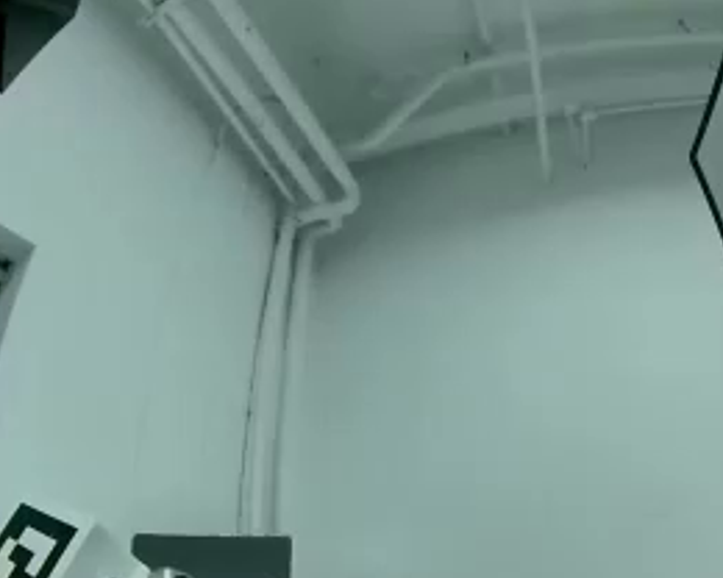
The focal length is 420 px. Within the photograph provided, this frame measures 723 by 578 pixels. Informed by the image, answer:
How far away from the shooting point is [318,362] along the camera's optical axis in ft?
8.120

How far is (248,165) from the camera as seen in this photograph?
2543mm

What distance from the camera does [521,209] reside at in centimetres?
239.4

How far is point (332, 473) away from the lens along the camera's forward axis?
2095 mm

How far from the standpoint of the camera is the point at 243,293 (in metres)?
2.299

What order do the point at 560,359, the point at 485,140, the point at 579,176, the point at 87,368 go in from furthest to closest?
the point at 485,140 → the point at 579,176 → the point at 560,359 → the point at 87,368

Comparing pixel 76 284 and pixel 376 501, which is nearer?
pixel 76 284

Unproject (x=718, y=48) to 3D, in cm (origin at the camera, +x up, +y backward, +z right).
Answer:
(157.6, -190.8, 199.4)

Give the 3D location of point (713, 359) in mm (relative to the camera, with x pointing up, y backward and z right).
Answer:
(-252, -1534, 1626)

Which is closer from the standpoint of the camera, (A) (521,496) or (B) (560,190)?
(A) (521,496)

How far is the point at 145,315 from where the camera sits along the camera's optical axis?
1.722 meters

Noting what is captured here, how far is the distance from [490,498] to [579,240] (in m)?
1.458

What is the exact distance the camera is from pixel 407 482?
74.89 inches

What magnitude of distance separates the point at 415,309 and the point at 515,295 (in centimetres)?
56.1

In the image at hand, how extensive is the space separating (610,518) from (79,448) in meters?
2.131

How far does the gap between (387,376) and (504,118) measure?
1.766 m

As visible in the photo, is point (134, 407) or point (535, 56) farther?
point (535, 56)

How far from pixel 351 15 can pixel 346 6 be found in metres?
0.060

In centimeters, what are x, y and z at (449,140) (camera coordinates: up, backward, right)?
(104.9, -291.5, 58.1)

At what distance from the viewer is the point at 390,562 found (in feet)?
5.706

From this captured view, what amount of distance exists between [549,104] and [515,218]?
719mm

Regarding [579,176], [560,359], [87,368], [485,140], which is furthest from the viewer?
[485,140]

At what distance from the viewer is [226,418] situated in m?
1.964
